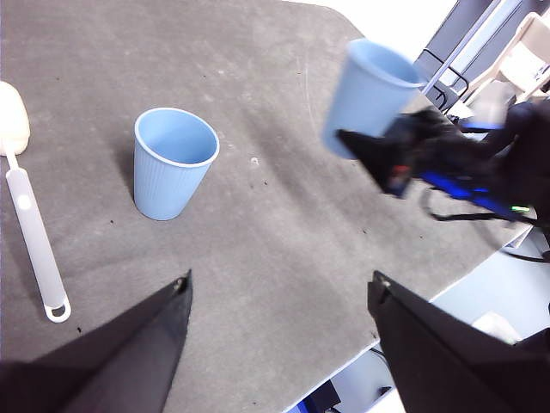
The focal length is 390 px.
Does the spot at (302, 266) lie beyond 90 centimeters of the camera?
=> no
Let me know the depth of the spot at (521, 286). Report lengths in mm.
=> About 2059 millimeters.
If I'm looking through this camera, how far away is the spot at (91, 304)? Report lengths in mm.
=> 360 millimeters, roughly.
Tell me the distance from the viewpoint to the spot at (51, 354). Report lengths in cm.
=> About 8.4 centimeters.
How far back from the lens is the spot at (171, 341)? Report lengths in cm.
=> Close to 11.0 centimeters.
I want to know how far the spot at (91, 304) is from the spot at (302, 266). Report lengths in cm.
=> The distance is about 23.9 centimeters.
